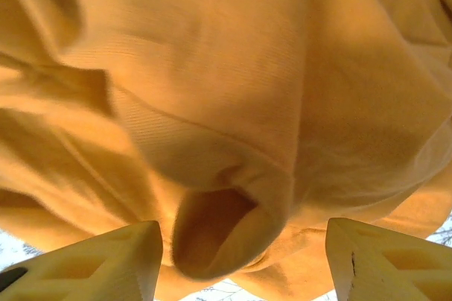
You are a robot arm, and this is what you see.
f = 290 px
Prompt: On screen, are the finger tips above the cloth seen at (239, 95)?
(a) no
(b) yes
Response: a

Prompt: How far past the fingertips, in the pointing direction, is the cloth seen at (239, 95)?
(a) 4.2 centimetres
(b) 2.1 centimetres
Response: b

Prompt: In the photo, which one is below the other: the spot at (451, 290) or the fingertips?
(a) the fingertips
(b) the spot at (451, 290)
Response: b

